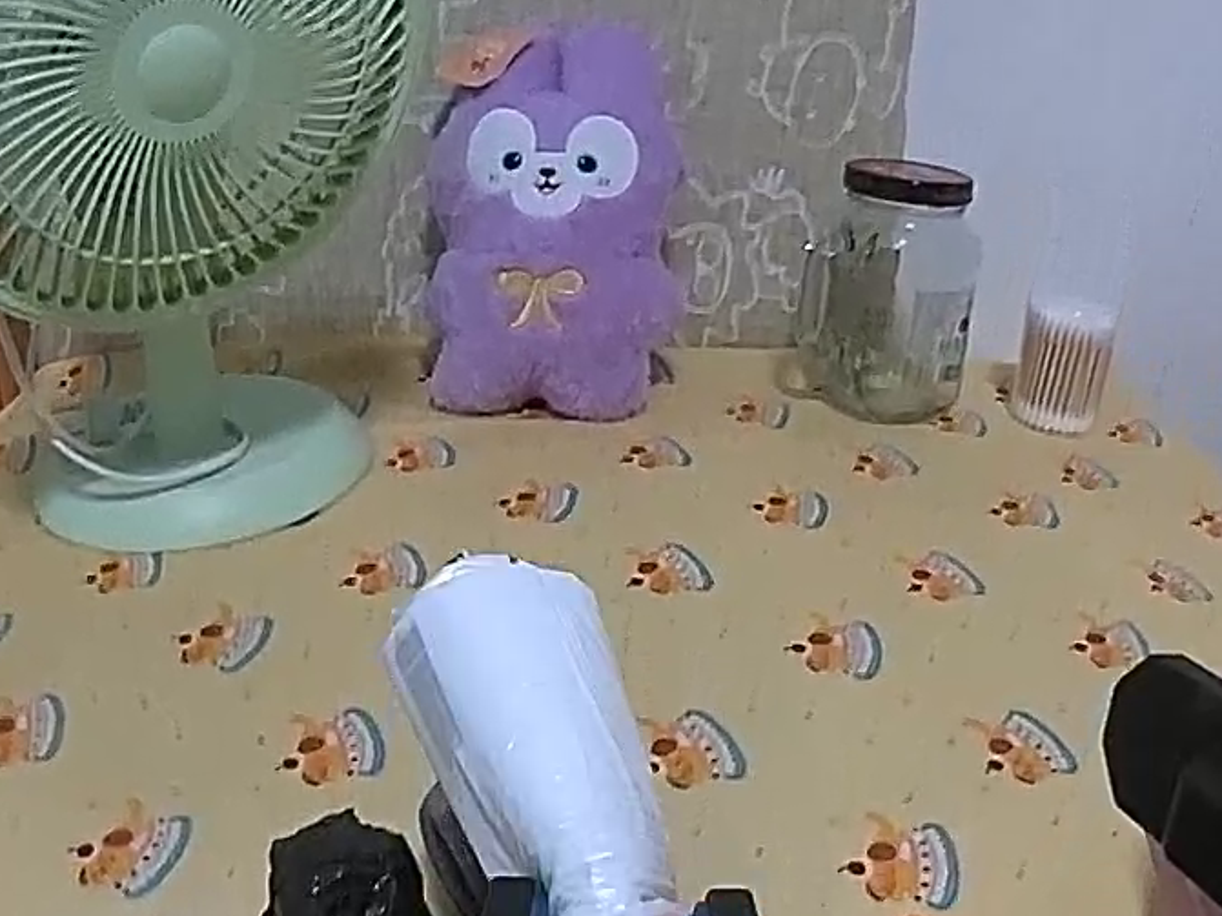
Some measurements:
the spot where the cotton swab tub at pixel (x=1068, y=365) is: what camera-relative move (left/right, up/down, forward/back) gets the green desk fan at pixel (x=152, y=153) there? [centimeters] Right by 43.0cm; down by 1.6cm; forward by 25.3cm
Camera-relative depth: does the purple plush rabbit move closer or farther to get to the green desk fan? Closer
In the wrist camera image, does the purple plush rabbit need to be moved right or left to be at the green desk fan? Left
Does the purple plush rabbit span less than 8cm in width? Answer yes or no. No
